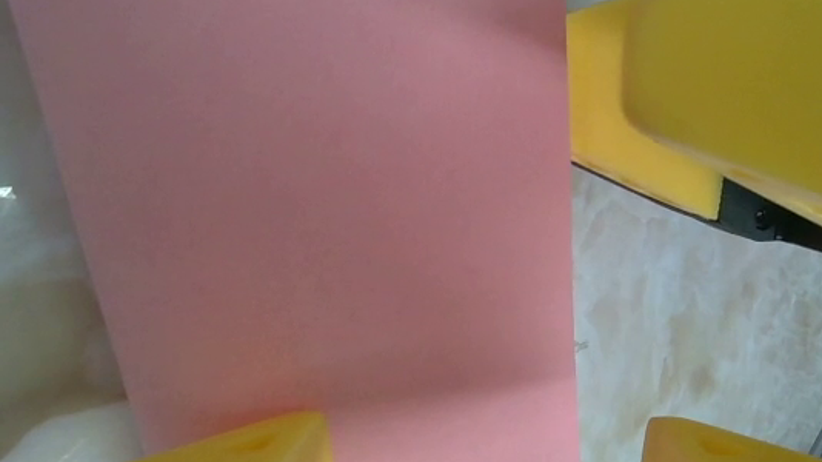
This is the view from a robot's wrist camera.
left or right for the pink paper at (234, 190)
Answer: left
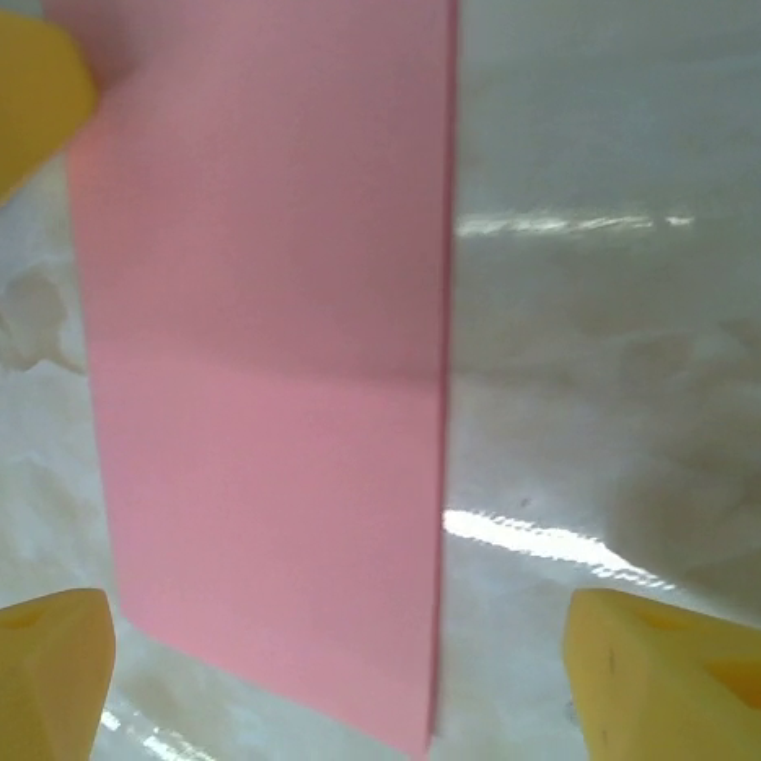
left or right for the pink paper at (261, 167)
Answer: left
